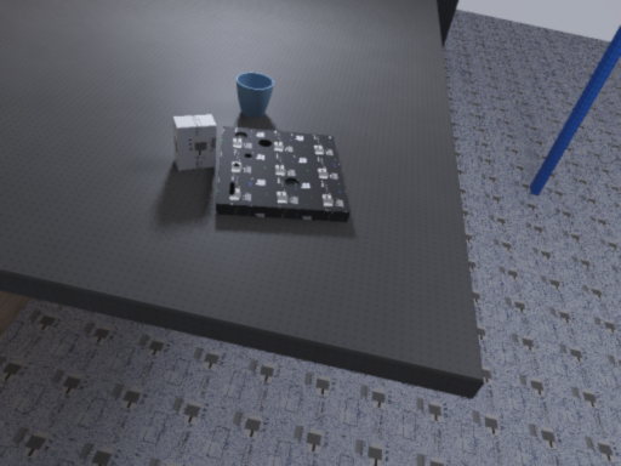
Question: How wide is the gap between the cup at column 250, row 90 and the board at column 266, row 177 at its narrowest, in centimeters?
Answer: 4.7

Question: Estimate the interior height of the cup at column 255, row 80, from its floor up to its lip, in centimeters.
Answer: 4.5

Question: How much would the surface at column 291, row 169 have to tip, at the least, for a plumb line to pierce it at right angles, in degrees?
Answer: 0

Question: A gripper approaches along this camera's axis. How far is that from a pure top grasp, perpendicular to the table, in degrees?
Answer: 49

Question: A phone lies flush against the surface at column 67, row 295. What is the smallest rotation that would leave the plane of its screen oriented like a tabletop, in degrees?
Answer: 90

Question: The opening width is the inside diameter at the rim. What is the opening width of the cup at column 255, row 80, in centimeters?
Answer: 4.7

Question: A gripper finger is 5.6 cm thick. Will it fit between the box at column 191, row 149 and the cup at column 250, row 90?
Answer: Yes.

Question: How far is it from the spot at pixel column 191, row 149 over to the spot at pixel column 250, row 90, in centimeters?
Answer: 14.2

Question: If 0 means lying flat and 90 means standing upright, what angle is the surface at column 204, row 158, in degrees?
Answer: 90

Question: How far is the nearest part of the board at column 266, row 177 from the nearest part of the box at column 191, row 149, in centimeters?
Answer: 0.5

